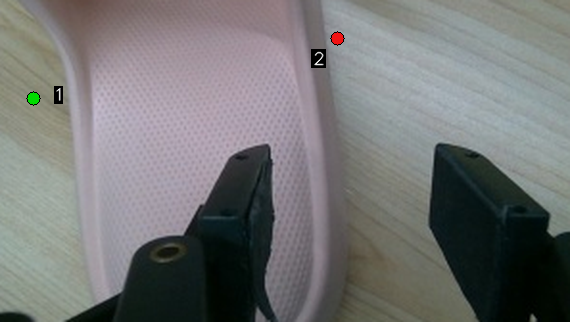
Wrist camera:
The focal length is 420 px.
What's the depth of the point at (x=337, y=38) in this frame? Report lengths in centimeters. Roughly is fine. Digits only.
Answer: 17
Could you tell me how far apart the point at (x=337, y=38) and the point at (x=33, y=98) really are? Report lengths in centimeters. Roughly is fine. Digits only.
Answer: 13
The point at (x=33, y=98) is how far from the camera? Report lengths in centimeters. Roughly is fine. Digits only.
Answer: 18
